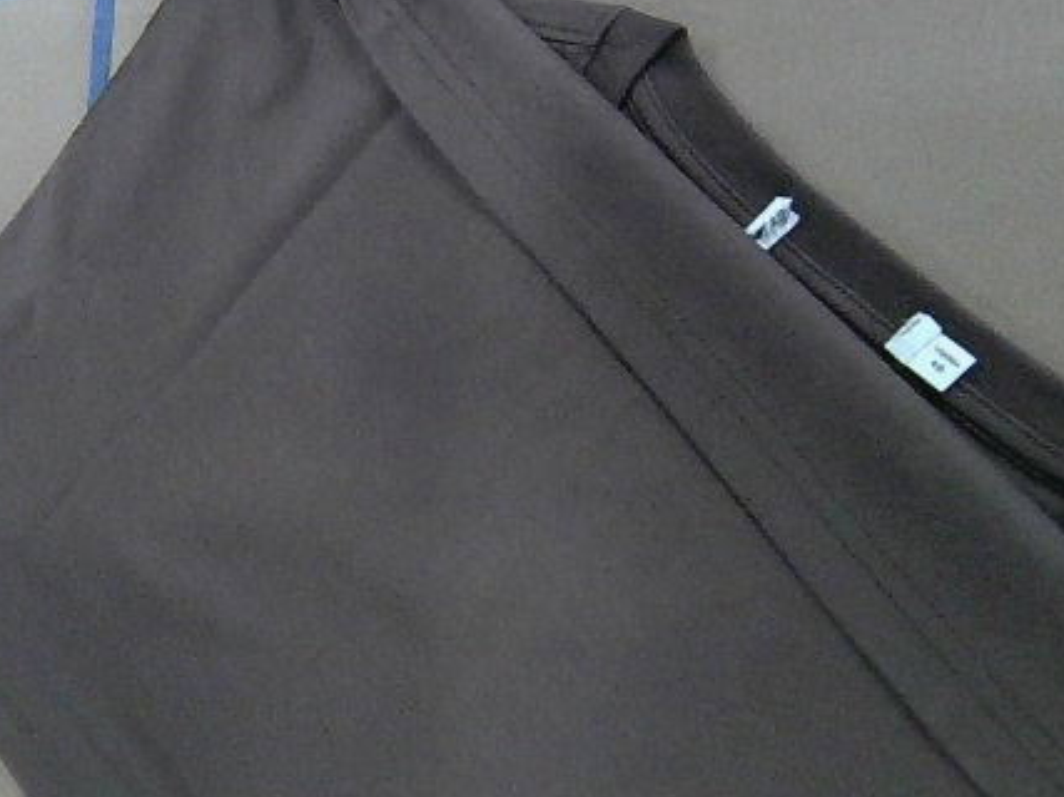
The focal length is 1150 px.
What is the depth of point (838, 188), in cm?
31.4
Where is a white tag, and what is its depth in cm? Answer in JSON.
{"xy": [920, 347], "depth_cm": 29.7}
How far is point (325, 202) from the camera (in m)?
0.39
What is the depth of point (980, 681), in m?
0.29
